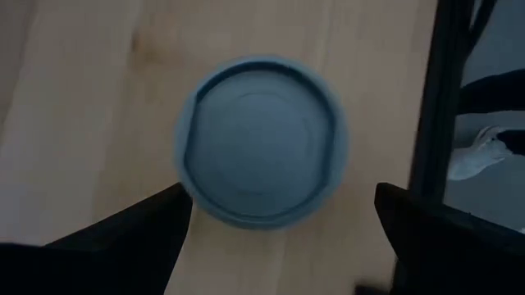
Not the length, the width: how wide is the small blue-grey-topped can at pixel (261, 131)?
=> around 6.6 cm
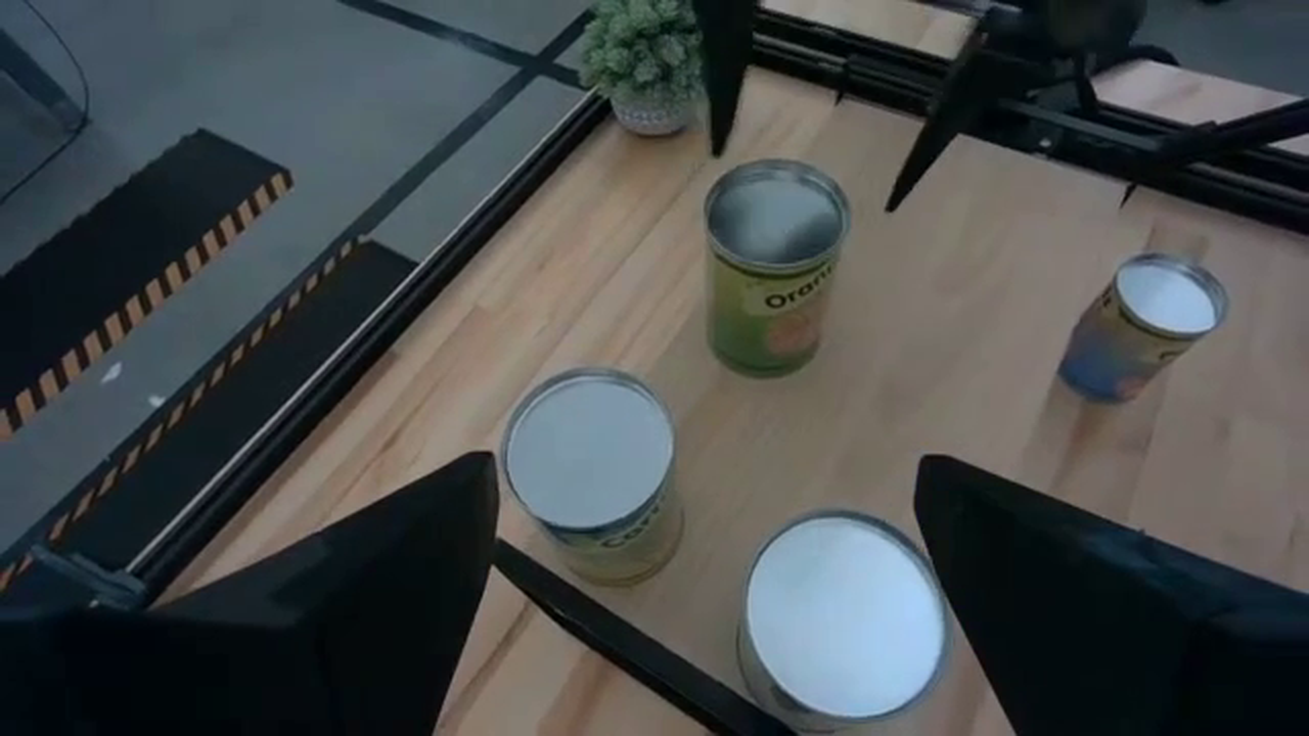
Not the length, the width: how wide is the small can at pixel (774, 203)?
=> around 5.7 cm
